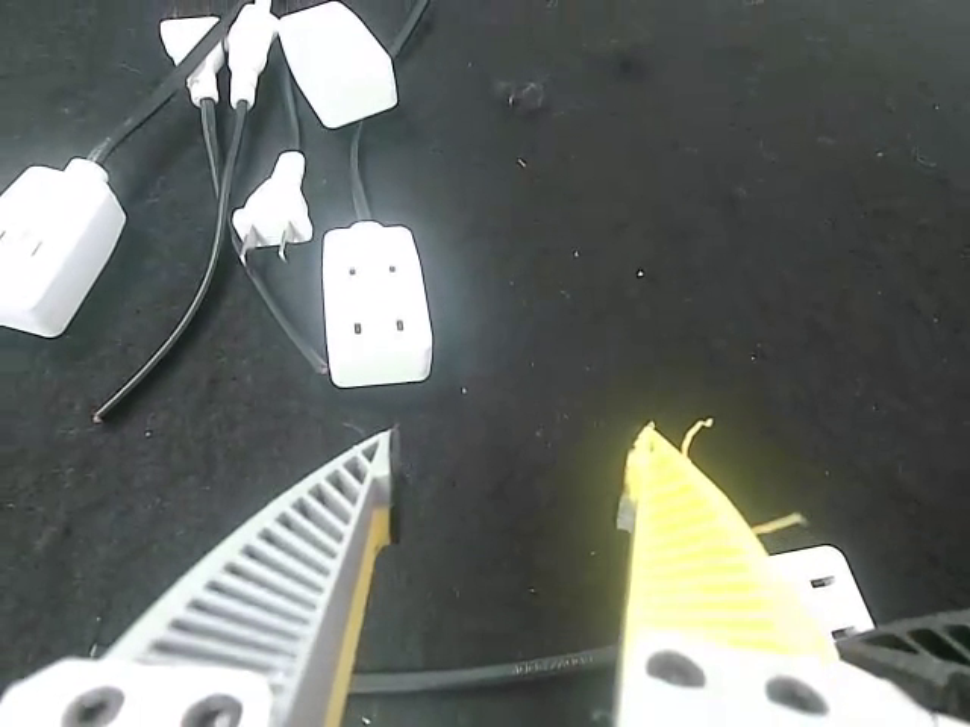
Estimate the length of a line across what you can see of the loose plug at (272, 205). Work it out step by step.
Physical span: about 2.5 cm
Endpoints: (233, 210), (307, 202)
Span in pixels = sqrt((307 - 233)^2 + (210 - 202)^2) = 74 px
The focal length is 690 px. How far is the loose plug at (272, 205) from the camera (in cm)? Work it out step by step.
Depth = focal length * physical span / span in pixels = 690 * 2.5 / 74 = 23.3 cm
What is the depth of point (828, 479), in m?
0.20
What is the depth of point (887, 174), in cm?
27.3
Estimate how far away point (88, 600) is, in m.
0.17
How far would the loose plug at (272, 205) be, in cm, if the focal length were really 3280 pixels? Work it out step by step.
Depth = focal length * physical span / span in pixels = 3280 * 2.5 / 74 = 110.8 cm
